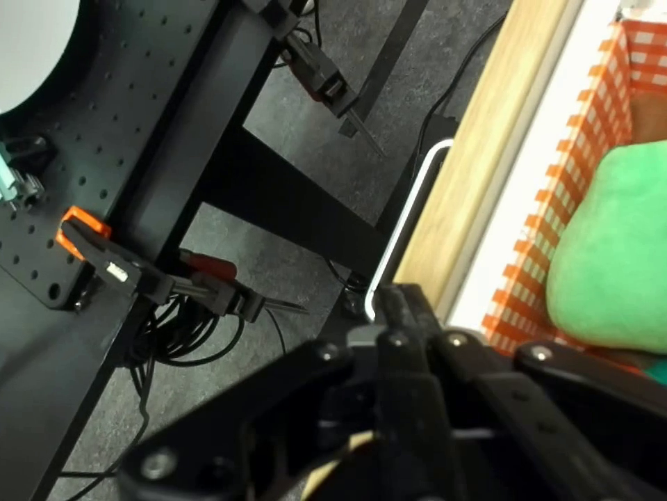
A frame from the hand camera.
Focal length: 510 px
Tell me the distance between the camera and the surface at [350, 296]. In centimetres, please. Return JSON. Answer: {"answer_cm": 102.0}
So how far away from us is the surface at [431, 56] in this picture in centimetres? Return JSON. Answer: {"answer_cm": 108.0}
Checking: how far is the surface at [10, 410] from the surface at [474, 183] in centimetres? Return JSON. Answer: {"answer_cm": 35.6}
For the surface at [654, 392] and the surface at [10, 410], whose distance to the camera is larger? Return JSON. Answer: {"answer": "surface at [10, 410]"}
Work out how far the surface at [178, 466] is from the camera's viewpoint. In centimetres, please. Return JSON. Answer: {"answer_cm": 8.5}
For my depth test, please say which of the surface at [47, 266] and the surface at [474, 183] is the farther object. Return JSON. Answer: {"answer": "surface at [47, 266]"}
